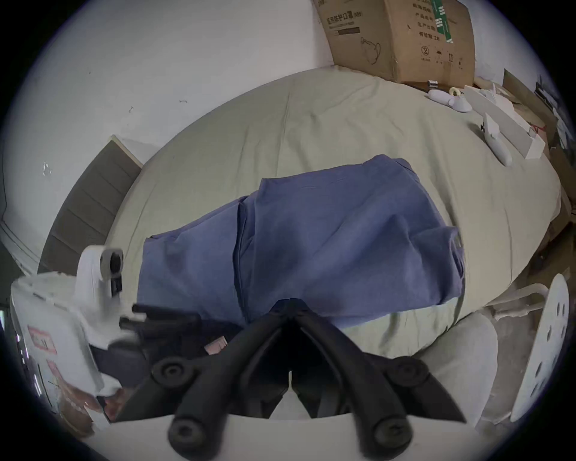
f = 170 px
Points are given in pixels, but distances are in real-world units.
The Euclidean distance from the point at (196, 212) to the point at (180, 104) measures 98.8cm.
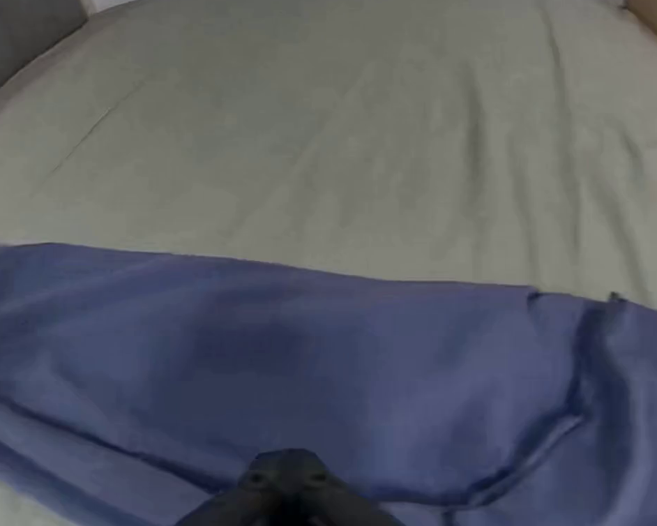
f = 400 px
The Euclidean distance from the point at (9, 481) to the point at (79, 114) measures 43.6cm.
